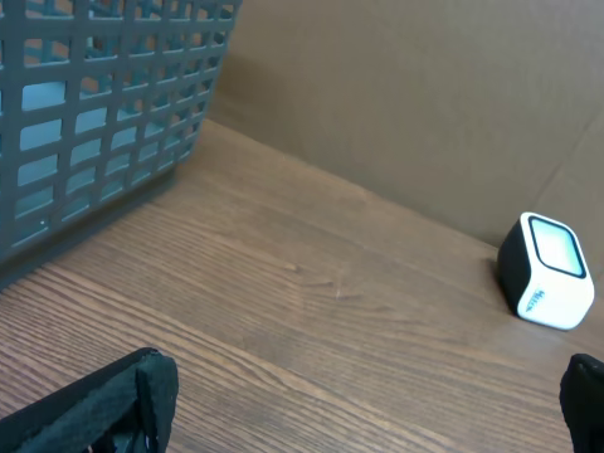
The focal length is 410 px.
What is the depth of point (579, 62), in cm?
51.2
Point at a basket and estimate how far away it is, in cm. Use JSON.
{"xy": [91, 71], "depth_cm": 23.0}
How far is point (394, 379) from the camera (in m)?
0.332
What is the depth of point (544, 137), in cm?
55.8
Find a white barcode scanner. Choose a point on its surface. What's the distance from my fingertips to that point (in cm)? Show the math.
Where the fingertips would meet: pixel (361, 372), depth ≈ 9.5 cm
White barcode scanner: pixel (544, 274), depth ≈ 46.4 cm
Forward = object depth - fingertip depth = 46.4 - 9.5 = 36.9 cm
Right of the fingertips ≈ 20.5 cm
Down from the fingertips ≈ 2.0 cm
Total distance = sqrt(forward^2 + right^2 + down^2) = sqrt(36.9^2 + 20.5^2 + 2.0^2) = 42.3 cm
